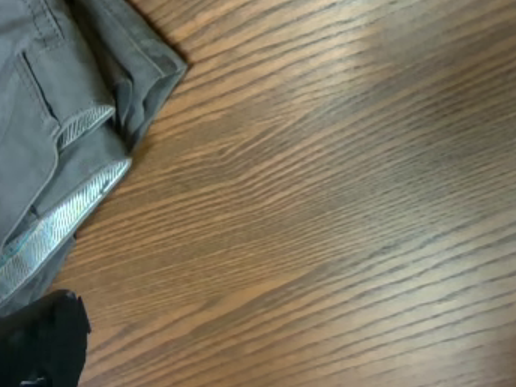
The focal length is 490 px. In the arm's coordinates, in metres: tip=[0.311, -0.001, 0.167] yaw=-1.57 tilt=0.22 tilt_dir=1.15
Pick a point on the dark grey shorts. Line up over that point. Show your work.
Dark grey shorts: at (8, 72)
Where the gripper would land: (379, 97)
Error right in the image ≈ -0.225 m
Error up in the image ≈ 0.002 m
Image right, in the arm's axes = (cos(yaw), sin(yaw)) = (cos(-1.57), sin(-1.57)) = (0.001, -1.000)
Image up, in the arm's axes = (-sin(yaw), cos(yaw)) = (1.000, 0.001)
Move = error right × image right + error up × image up = -0.225 × (0.001, -1.000) + 0.002 × (1.000, 0.001) = (0.002, 0.225) m
Target = tip + move = (0.311, -0.001) + (0.002, 0.225) = (0.313, 0.224) m
Distance to move = √(0.002² + 0.225²) = 0.225 m
Lined up before the move (within 0.02 m)? 0.225 ≥ 0.02, so no
